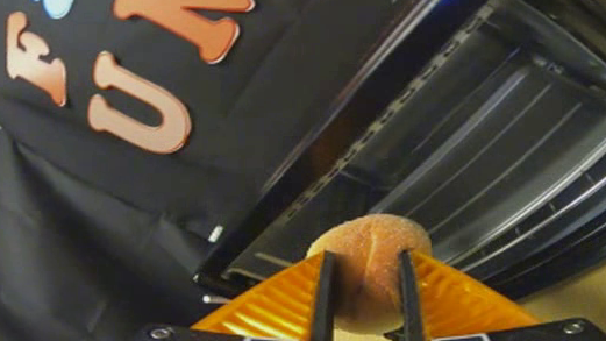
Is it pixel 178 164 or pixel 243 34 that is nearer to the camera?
pixel 243 34

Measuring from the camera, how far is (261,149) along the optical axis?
74.0 centimetres

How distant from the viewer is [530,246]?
0.535 ft

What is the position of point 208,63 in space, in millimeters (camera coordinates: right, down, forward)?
(-168, -231, 612)

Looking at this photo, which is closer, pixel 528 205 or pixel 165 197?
pixel 528 205

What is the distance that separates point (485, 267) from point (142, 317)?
89.5 centimetres

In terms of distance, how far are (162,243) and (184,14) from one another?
2.424 feet

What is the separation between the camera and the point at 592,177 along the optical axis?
13.8 cm

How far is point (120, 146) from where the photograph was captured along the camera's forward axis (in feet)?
2.755

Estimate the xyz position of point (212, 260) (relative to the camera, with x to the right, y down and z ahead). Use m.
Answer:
(-0.042, 0.054, 0.165)

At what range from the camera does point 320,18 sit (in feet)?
1.664

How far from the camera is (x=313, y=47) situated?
54.8 cm

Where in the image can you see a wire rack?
[510, 137]

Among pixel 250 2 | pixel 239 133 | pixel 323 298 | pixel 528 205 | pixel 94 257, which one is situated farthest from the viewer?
pixel 94 257

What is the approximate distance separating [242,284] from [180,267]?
87.3cm

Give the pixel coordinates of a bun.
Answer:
(369, 262)

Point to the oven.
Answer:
[543,96]

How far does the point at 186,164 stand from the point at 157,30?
0.385 metres

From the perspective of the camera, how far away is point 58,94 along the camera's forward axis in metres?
0.764

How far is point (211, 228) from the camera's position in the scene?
0.995 m
